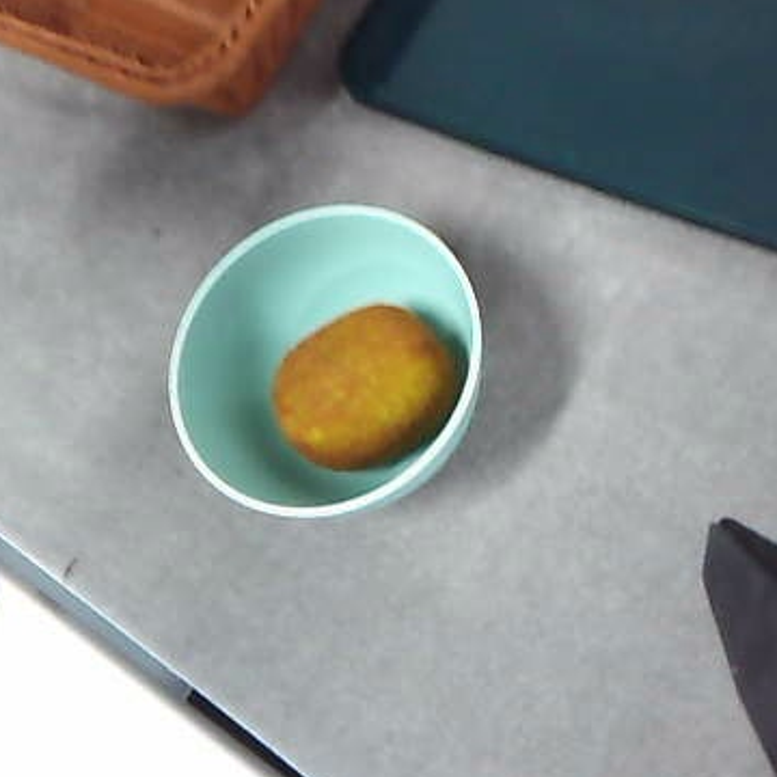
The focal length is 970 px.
Input: Horizontal and vertical move so the jaws point at the dark teal tray located at x=771, y=63? Round it.
Output: 17 cm right / 3 cm up
Input: The fruit located at x=367, y=387 closer than 50 cm to the fingertips?
Output: yes
Input: Still short of the bowl located at x=329, y=260 after the jaws advance 19 cm straight ahead?
Output: yes
